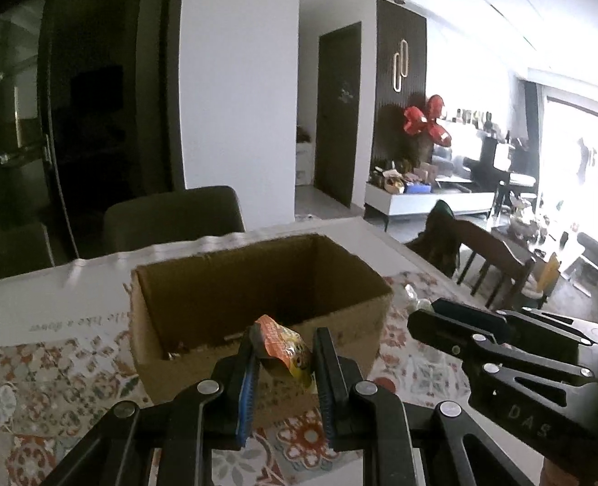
### What's the distance from my viewpoint to the surface at (79, 338)? (in m) Use a full sentence.
The camera's distance to the surface at (79, 338) comes out to 0.34 metres.

### distance the surface at (179, 314) and the surface at (79, 338)
(in m) Use a full sentence.
The vector from the surface at (179, 314) to the surface at (79, 338) has a length of 0.23 metres.

### Of the two, the surface at (438, 272) and the surface at (489, 167), which is closest to the camera? Use a full sentence.
Comparing the surface at (438, 272) and the surface at (489, 167), the smaller distance from the camera belongs to the surface at (438, 272).

### For this image, determine the depth of the surface at (455, 148). (in m) Use a full sentence.
Measured from the camera, the surface at (455, 148) is 2.83 metres away.

### which one is more distant the surface at (275, 134) or the surface at (317, 125)
Use a full sentence.
Seen from the camera, of the surface at (275, 134) and the surface at (317, 125) the further one is the surface at (317, 125).

### What's the range from the camera to the surface at (179, 314)? (in m) Use a full sentence.
Seen from the camera, the surface at (179, 314) lies at a depth of 0.31 metres.

### Between the surface at (489, 167) and the surface at (455, 148), how far is it? (in m) Use a full sentence.
The vector from the surface at (455, 148) to the surface at (489, 167) has a length of 0.70 metres.

